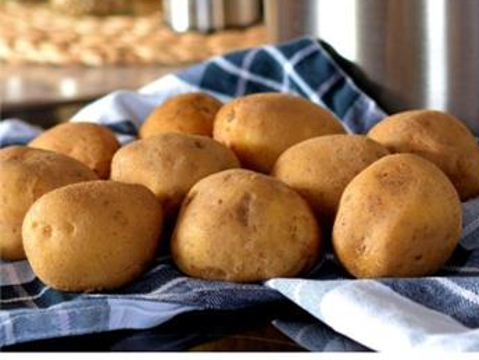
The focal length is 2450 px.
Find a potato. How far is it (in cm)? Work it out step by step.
Pixel: (245, 230)
Opposite edges: (175, 227), (318, 231)
Apparent size = √((318 - 175)² + (231 - 227)²) = 143 px
Real size ≈ 7.0 cm
Depth = focal length × real size / apparent size = 2450 × 7.0 / 143 = 119.9 cm
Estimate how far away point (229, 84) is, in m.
1.439
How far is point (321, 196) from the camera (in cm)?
123.2
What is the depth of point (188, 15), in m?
1.813
